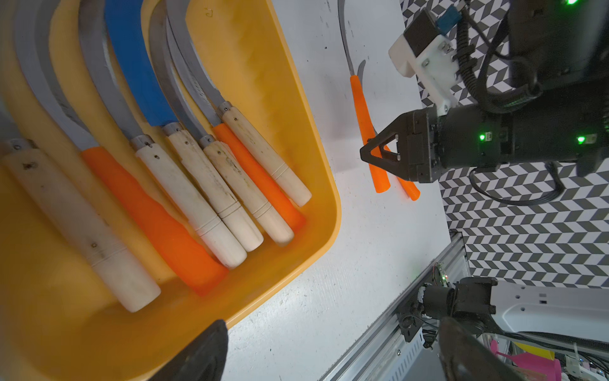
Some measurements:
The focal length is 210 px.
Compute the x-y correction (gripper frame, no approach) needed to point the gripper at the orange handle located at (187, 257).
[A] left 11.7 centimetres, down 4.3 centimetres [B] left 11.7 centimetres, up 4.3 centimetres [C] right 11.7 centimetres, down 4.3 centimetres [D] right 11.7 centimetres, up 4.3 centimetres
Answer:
A
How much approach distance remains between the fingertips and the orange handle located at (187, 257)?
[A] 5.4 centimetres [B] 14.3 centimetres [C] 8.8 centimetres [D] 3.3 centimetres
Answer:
C
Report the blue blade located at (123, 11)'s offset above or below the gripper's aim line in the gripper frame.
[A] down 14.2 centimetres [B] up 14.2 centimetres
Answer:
B
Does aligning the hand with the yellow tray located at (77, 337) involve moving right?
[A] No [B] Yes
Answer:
A
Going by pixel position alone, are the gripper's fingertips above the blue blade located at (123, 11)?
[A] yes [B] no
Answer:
B
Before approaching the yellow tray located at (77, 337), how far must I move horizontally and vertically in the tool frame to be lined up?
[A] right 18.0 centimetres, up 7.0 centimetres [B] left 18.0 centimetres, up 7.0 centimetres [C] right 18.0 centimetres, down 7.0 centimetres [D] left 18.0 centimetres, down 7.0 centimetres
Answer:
D
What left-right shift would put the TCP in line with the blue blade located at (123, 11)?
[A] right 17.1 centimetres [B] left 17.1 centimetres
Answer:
B
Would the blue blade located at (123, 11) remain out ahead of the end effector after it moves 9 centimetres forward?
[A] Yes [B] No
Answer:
A
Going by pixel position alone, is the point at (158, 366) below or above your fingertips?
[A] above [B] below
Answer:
B
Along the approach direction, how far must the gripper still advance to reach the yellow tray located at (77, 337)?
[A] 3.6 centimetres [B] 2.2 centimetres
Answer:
A
